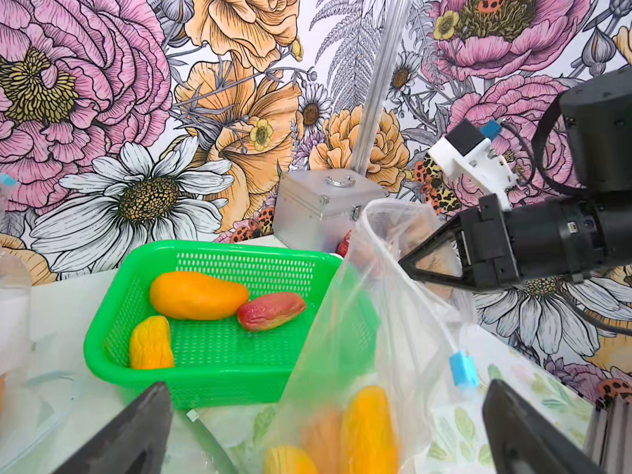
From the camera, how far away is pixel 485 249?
24.5 centimetres

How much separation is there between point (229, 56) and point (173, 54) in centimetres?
10.0

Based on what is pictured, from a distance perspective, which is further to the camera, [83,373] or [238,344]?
[238,344]

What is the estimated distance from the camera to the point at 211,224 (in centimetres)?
74.5

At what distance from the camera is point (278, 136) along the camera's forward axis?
0.756 metres

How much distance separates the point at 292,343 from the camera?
569mm

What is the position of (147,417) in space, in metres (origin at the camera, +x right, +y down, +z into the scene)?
(-0.042, 0.043, 0.090)

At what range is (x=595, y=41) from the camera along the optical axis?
1.811 ft

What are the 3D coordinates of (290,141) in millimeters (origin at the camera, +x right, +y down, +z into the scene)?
(-58, -215, 785)

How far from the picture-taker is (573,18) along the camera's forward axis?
1.864ft

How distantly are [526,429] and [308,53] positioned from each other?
0.757 m

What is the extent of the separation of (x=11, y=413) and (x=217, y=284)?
0.264 metres

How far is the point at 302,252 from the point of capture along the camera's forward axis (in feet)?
2.090

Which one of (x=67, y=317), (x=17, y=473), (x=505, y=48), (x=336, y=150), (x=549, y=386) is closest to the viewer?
(x=17, y=473)

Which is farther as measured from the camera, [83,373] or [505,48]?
[505,48]

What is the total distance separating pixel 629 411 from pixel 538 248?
61.8 cm

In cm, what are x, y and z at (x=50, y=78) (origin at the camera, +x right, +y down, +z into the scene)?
(-35.8, -20.2, 45.6)

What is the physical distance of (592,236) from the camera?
22.5 cm

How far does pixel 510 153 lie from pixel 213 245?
2.095ft

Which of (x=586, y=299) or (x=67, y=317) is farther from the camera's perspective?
(x=586, y=299)

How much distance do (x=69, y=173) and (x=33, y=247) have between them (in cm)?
12.4

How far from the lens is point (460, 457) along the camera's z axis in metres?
0.465

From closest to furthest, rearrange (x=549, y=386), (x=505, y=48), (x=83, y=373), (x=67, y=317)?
(x=83, y=373), (x=67, y=317), (x=549, y=386), (x=505, y=48)
